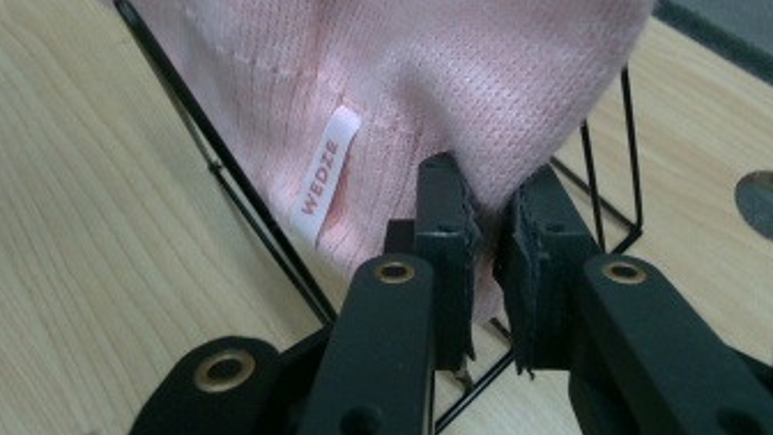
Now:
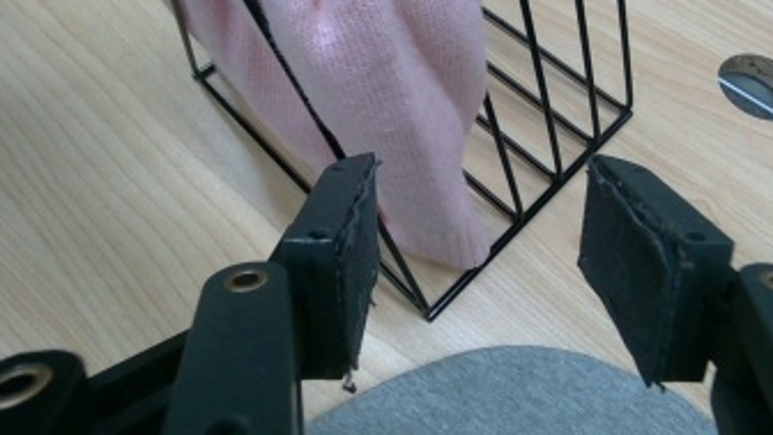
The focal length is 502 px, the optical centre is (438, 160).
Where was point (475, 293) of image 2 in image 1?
[467, 424]
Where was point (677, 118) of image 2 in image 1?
[689, 239]
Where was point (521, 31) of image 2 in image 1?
hidden
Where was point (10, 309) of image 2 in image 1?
[6, 407]
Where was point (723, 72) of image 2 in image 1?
[741, 187]
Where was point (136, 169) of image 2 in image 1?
[145, 262]
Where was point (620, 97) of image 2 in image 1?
[628, 213]
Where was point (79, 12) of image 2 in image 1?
[110, 95]
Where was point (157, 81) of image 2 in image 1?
[174, 170]
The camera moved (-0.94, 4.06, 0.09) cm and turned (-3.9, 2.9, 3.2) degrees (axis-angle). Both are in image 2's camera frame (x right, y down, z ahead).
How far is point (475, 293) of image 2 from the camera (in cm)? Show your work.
Match in image 1: (467, 424)
Lens distortion: small
Without the rotation = (467, 424) rotated by (3.9, -2.9, -3.2) degrees = (454, 380)
Disparity in y = 380 − 293 = 87 px
Pixels from centre = 380 − 160 = 220 px
Depth = (focal length × move down − pixels from centre × move ahead) ÷ disparity = (502 × 4.06 − 220 × 0.09) ÷ 87 = (2038.12 − 19.8) ÷ 87 = 2018.32 ÷ 87 = 23.2 cm
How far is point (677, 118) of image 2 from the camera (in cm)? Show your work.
Match in image 1: (689, 239)
Lens distortion: small
Without the rotation = (689, 239) rotated by (3.9, -2.9, -3.2) degrees = (659, 190)
Disparity in y = 190 − 118 = 72 px
Pixels from centre = 190 − 160 = 30 px
Depth = (focal length × move down − pixels from centre × move ahead) ÷ disparity = (502 × 4.06 − 30 × 0.09) ÷ 72 = (2038.12 − 2.7) ÷ 72 = 2035.42 ÷ 72 = 28.3 cm
